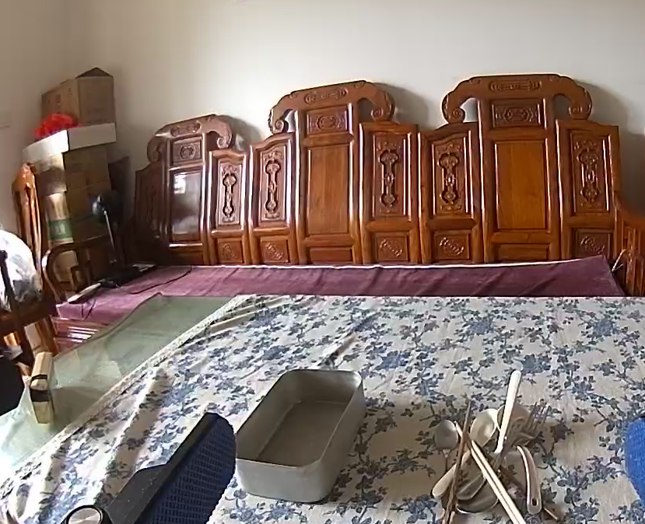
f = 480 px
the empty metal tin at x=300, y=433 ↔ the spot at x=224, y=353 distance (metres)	0.3
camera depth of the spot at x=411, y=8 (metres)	1.6
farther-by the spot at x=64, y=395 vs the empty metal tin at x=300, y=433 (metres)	0.2
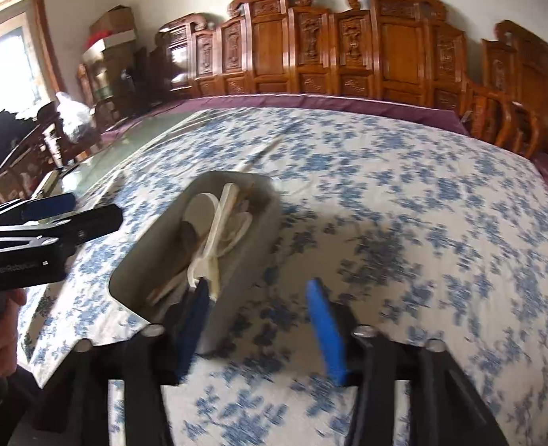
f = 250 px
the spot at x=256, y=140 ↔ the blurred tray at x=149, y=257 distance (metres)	0.3
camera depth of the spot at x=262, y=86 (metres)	1.3
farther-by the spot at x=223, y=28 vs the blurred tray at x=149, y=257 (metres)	0.9
